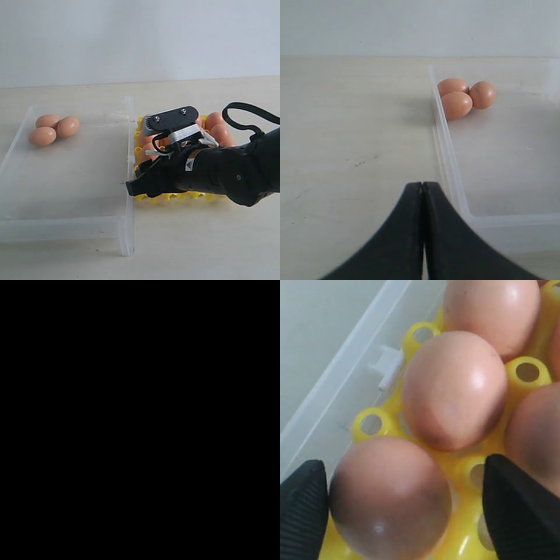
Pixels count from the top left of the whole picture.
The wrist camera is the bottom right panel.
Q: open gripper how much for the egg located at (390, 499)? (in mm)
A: About 41 millimeters
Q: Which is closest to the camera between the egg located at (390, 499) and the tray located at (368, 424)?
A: The egg
